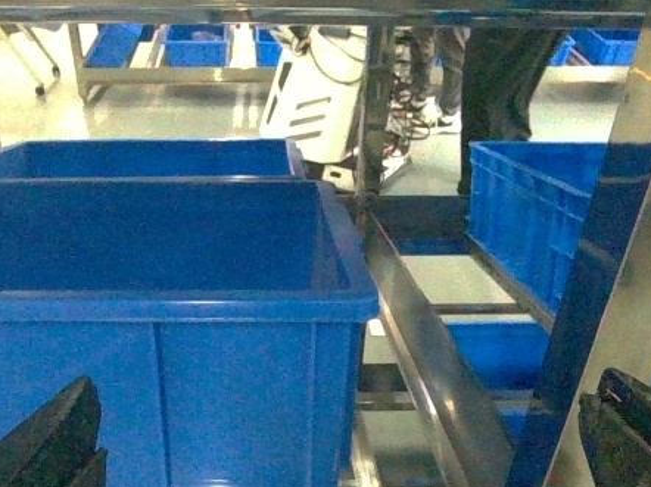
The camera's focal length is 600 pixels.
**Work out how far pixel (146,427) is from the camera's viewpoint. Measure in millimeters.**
390

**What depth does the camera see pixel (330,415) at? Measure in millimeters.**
400

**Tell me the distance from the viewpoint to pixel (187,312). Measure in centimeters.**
34.8

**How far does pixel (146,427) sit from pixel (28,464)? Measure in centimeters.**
33.5

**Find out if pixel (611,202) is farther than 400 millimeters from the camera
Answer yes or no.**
No.

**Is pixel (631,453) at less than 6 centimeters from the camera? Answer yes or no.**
No.

